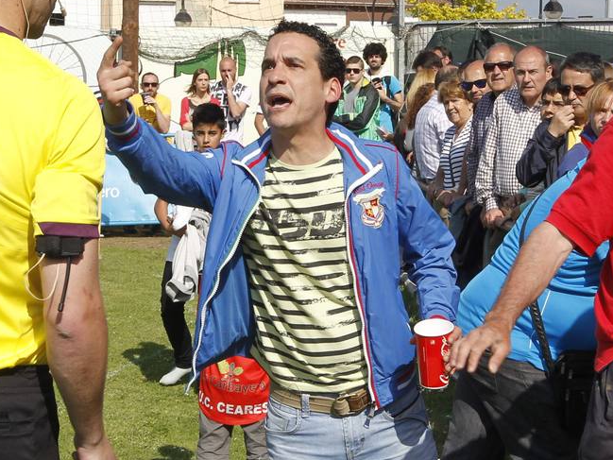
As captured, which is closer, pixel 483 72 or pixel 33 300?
pixel 33 300

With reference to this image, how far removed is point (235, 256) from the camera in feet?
12.9

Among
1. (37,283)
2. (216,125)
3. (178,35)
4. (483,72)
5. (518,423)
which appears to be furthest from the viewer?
(178,35)

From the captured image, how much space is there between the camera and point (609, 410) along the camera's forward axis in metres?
3.60

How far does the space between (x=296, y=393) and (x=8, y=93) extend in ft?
4.96

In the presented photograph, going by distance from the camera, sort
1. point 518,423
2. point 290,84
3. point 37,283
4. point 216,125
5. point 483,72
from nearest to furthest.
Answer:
point 37,283, point 290,84, point 518,423, point 216,125, point 483,72

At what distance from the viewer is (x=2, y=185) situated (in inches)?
111

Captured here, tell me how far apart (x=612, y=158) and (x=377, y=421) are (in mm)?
1096

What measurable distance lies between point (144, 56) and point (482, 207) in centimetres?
1431

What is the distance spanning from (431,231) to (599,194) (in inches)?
28.3

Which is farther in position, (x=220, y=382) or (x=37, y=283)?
(x=220, y=382)

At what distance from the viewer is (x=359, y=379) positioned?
12.7 feet

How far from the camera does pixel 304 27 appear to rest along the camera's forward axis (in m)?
4.09

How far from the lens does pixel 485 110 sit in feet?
28.4

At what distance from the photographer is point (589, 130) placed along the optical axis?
6039 millimetres

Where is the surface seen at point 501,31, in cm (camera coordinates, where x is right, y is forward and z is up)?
(288, 1836, 293)

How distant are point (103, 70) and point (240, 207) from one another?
2.38 ft

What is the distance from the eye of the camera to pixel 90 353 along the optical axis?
290 cm

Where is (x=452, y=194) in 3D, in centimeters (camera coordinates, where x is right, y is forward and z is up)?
(111, 940, 27)

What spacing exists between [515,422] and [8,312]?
2.44 m

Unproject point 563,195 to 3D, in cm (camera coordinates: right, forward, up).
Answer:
(74, 355, 10)

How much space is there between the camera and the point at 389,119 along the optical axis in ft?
47.3

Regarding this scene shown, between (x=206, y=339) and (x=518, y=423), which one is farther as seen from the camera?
(x=518, y=423)
